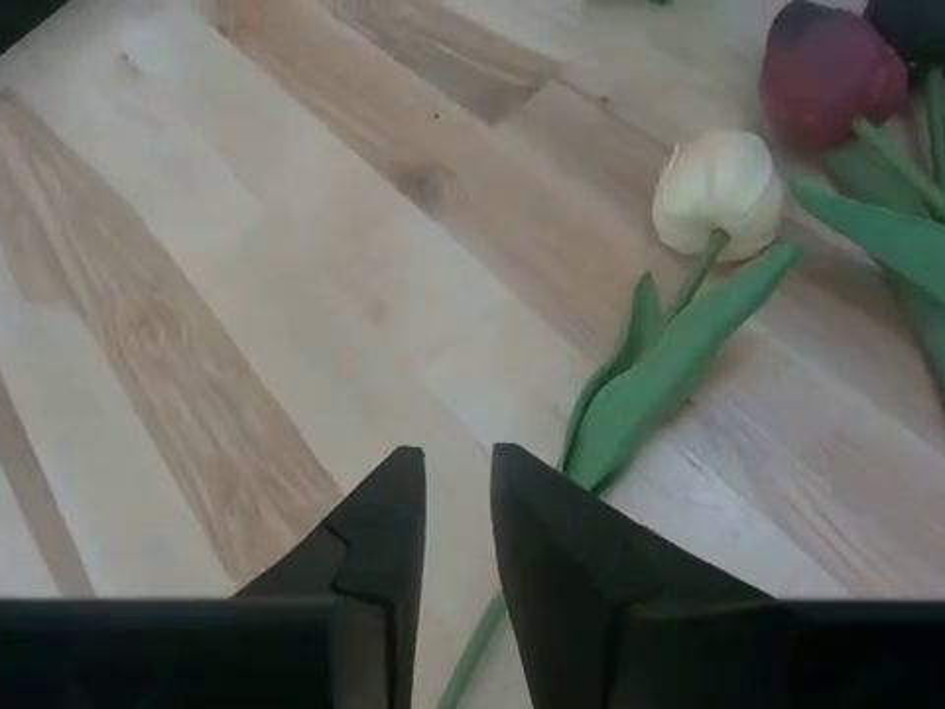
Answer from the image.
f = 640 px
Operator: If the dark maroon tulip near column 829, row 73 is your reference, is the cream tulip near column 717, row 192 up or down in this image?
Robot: Down
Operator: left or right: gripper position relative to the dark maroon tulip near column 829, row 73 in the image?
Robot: Left
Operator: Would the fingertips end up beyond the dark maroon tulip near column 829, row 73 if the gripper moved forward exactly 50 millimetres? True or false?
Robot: False
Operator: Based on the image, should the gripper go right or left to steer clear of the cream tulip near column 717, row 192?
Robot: Left
